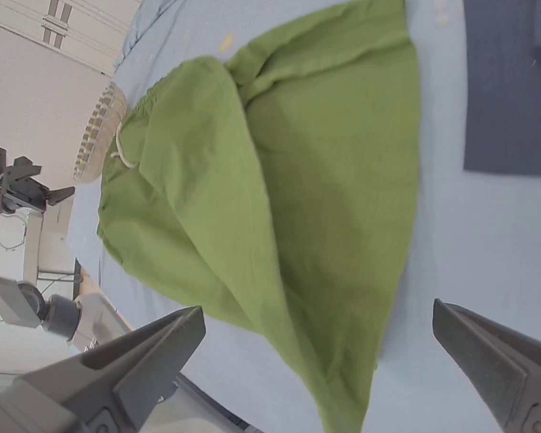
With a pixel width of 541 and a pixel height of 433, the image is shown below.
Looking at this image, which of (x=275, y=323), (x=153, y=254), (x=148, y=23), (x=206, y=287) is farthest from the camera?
(x=148, y=23)

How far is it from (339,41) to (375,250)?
0.534ft

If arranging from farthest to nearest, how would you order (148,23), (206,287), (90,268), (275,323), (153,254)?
(148,23) → (90,268) → (153,254) → (206,287) → (275,323)

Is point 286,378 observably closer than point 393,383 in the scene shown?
No

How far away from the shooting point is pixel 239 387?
194mm

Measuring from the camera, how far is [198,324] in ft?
0.31

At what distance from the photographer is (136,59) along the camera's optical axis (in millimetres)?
766

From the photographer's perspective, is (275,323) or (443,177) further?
(275,323)

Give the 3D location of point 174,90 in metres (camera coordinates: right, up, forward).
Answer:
(-0.114, 0.140, 0.255)

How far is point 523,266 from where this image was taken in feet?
0.26

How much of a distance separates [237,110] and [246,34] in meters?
0.16

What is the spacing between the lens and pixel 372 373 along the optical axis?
121 millimetres

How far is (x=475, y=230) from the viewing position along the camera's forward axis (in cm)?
9.9

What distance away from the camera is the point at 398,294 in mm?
123

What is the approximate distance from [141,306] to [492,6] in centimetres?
48.7

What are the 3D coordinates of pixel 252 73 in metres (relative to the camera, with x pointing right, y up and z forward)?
(-0.022, 0.143, 0.226)

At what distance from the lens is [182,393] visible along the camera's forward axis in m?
0.25

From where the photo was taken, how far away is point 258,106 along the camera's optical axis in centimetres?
21.6

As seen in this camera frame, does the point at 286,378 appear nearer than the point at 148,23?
Yes

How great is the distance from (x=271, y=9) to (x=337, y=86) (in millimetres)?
195

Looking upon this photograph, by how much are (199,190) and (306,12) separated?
21.5 cm

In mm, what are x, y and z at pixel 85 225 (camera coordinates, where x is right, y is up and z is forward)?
(-598, -41, 713)

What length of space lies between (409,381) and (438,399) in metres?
0.02
